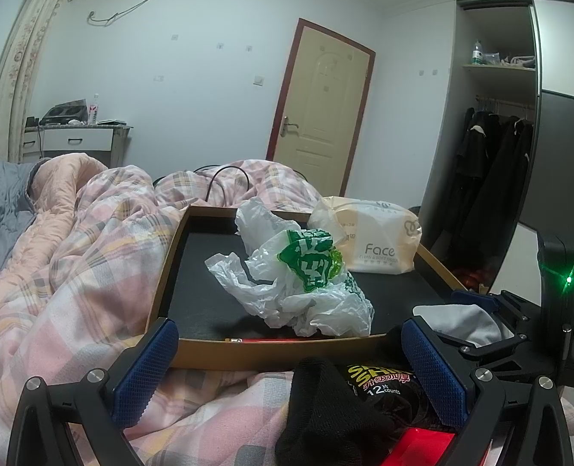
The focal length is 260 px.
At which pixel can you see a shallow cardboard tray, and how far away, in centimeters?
(183,245), 29.5 centimeters

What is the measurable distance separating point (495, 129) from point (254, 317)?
1.512 meters

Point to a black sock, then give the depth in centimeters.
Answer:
(323, 425), 9.3 centimeters

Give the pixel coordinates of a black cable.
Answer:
(230, 166)

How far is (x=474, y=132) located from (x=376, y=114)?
60.40 inches

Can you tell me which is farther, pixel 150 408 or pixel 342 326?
pixel 342 326

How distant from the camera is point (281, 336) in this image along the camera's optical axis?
0.697ft

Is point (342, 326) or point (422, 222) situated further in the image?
point (422, 222)

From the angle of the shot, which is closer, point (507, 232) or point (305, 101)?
point (507, 232)

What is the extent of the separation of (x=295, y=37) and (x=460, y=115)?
168.9 cm

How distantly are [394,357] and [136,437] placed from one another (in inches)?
7.59

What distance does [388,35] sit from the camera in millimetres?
2133

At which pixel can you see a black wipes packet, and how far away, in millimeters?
(379, 383), 127 millimeters

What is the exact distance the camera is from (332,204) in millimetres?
338

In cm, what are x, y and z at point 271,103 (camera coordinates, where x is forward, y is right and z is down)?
(215.8, -13.9, -115.9)

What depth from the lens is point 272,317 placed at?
20.1 centimetres

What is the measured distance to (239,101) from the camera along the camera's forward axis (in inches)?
80.60

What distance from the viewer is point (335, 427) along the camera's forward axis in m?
0.090

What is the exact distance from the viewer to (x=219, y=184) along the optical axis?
660 millimetres

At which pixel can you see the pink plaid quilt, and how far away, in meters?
(84, 275), 0.149 meters

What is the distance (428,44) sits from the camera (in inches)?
67.08

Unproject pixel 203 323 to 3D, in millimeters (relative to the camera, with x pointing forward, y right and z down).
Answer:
(208, -72, 77)
